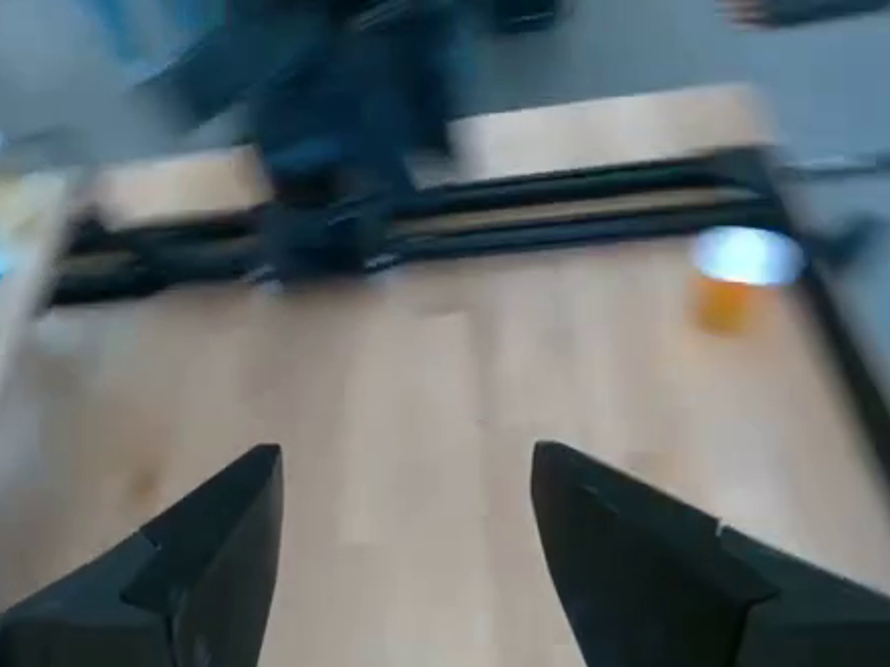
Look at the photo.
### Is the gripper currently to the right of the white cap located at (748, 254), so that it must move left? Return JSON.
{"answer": false}

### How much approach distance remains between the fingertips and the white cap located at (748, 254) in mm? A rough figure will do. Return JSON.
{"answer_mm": 337}

